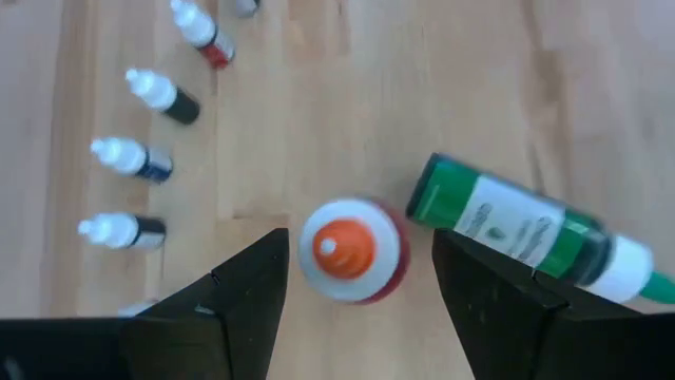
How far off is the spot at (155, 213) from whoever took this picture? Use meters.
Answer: about 0.207 meters
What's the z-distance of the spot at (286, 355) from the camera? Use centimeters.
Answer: about 17.8 centimeters
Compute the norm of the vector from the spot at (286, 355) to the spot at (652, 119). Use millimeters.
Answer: about 220 millimeters
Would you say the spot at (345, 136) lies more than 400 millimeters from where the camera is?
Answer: nope
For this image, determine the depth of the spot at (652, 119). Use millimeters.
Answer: about 168 millimeters
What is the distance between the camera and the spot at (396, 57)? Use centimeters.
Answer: about 19.8 centimeters
